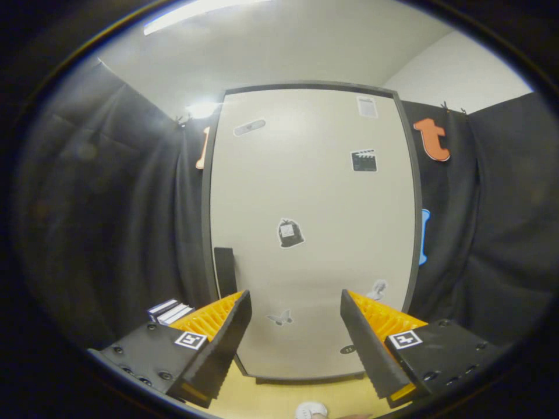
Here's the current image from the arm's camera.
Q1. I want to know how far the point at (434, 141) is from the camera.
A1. Roughly 56.0 cm.

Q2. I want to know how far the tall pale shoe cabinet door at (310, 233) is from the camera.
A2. Roughly 27.7 cm.

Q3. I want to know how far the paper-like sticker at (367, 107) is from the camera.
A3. Roughly 27.2 cm.

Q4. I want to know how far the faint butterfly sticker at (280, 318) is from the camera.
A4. Roughly 27.7 cm.

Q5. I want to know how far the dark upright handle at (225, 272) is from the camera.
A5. Roughly 26.8 cm.

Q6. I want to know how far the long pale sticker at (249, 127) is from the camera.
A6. Roughly 29.8 cm.

